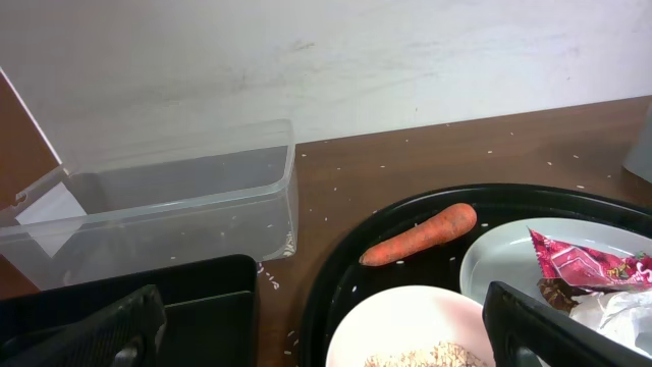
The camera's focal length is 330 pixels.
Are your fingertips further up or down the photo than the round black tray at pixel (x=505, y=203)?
down
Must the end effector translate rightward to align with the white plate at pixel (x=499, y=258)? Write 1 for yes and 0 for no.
1
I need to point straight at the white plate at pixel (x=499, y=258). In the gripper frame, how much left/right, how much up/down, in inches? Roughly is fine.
6 in right and 5 in down
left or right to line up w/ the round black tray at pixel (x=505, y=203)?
right
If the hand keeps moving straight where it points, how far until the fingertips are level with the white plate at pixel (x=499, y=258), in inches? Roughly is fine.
7 in
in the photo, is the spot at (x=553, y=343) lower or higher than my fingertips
lower
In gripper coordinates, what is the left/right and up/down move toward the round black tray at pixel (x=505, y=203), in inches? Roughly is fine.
8 in right and 4 in down
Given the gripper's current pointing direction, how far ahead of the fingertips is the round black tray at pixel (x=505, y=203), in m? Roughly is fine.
0.26 m
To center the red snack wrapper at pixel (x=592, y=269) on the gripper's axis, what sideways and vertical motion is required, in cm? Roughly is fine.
20 cm right and 10 cm down
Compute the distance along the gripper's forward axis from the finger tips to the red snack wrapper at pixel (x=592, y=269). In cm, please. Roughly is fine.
13 cm
